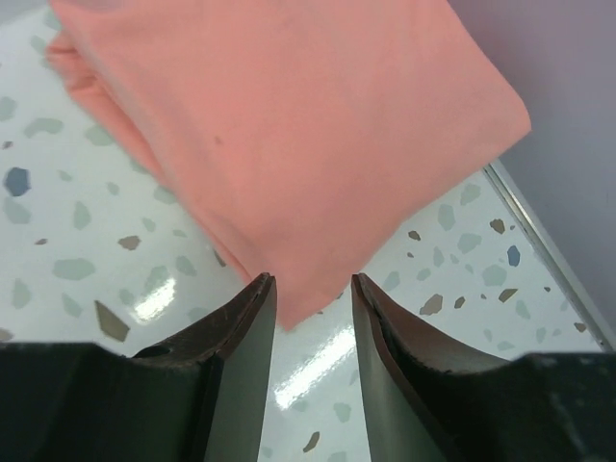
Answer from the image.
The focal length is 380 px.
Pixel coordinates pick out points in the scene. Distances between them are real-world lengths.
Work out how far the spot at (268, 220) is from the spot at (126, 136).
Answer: Best guess: 3.6 in.
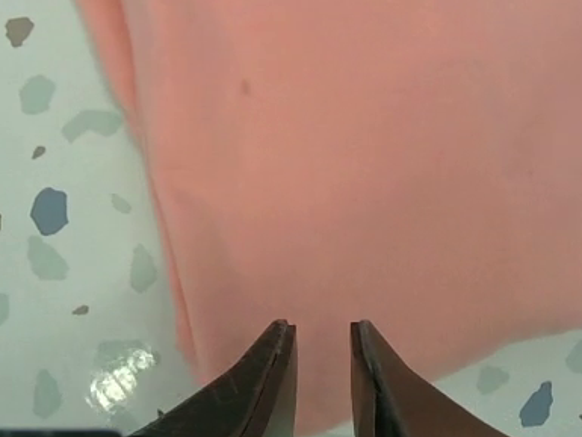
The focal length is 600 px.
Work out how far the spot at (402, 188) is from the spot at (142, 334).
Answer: Best guess: 4.0 in.
